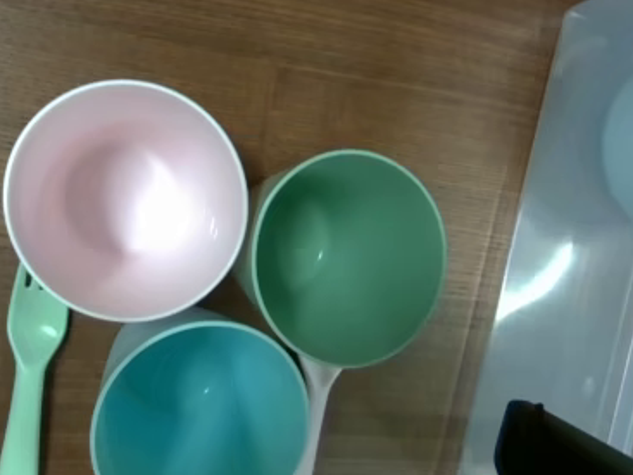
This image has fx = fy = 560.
[INFO] the point at (56, 330) / the point at (350, 225) distance (cm): 14.2
[INFO] the point at (394, 263) / the point at (42, 470) distance (cm): 18.5
[INFO] the point at (518, 168) / the point at (419, 11) distance (cm): 10.3
[INFO] sensor-to-point at (56, 330) distance (cm): 23.4
